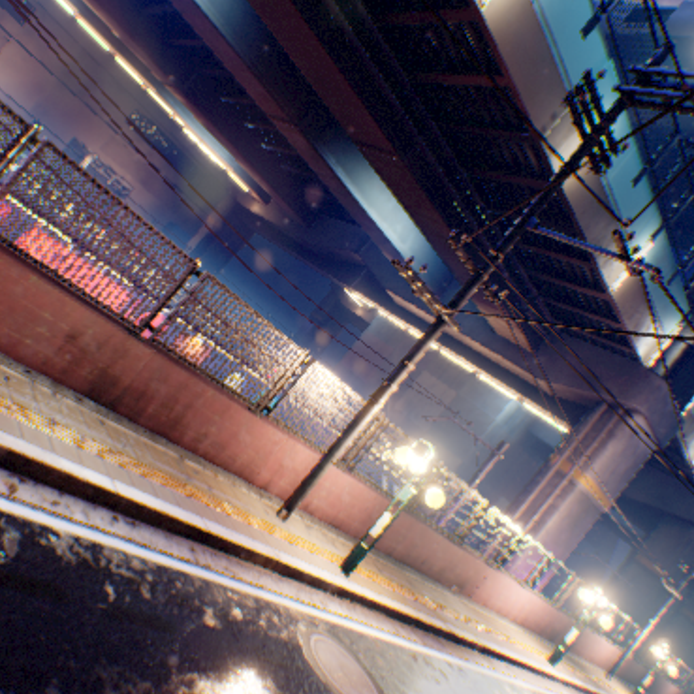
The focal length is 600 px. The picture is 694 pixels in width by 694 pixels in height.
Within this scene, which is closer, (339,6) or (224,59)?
(339,6)

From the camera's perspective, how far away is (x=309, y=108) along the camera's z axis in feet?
65.0

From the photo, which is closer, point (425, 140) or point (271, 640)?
point (271, 640)

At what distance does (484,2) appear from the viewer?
11.0m

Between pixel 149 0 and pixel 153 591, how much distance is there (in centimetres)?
2658

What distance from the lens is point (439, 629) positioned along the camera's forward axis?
1158 centimetres

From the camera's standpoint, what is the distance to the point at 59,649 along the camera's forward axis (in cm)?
394

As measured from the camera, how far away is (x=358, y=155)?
21818 mm

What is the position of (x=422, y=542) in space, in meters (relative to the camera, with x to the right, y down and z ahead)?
(1.59, 4.27, 13.88)

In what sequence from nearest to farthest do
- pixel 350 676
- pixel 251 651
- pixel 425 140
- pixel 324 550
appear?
pixel 251 651 → pixel 350 676 → pixel 324 550 → pixel 425 140

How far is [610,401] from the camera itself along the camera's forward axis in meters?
22.1

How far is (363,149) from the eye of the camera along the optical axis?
17.4m

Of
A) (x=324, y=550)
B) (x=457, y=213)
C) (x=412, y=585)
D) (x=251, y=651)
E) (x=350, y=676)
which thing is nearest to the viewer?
(x=251, y=651)

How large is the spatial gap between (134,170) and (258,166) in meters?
22.2

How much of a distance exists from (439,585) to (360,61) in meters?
12.6

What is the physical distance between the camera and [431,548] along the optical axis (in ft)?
46.7

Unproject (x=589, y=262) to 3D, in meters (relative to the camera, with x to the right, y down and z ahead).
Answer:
(6.80, -2.48, 17.61)

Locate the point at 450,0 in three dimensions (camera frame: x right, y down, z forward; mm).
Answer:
(2051, -7009, 11871)

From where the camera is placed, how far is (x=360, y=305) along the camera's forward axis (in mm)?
49916

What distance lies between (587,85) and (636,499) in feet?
93.4

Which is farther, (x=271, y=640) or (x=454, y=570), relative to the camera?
(x=454, y=570)

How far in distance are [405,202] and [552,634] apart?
49.3 ft

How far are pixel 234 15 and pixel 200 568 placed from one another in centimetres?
1620
